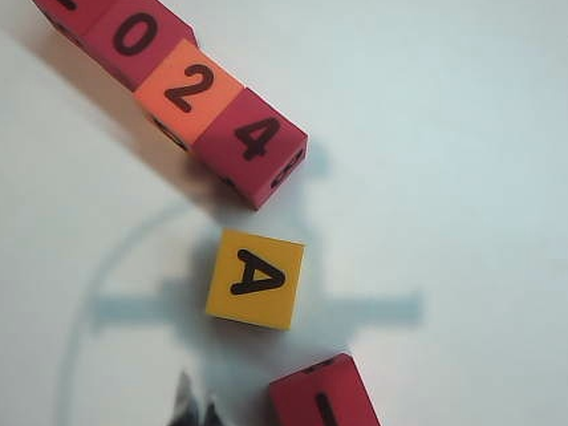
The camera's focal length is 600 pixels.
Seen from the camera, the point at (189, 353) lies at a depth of 39.1 cm.
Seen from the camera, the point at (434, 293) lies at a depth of 39.8 cm.
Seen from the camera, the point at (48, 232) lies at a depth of 40.3 cm.
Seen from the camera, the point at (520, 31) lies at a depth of 42.8 cm.
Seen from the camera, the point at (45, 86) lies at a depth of 42.1 cm.
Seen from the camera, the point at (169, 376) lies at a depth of 38.9 cm.
